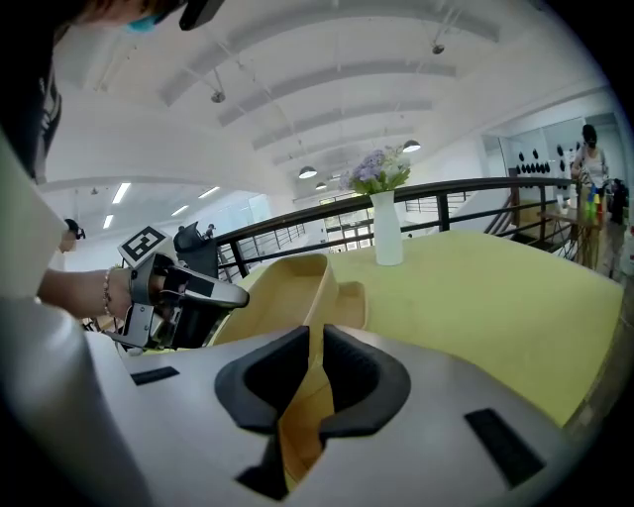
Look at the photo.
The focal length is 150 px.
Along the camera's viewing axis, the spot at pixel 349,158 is 190.3 in out.
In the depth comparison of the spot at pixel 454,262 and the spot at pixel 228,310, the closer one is the spot at pixel 228,310.
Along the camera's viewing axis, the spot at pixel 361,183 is 15.7 in out.
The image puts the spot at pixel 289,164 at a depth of 188.9 in.
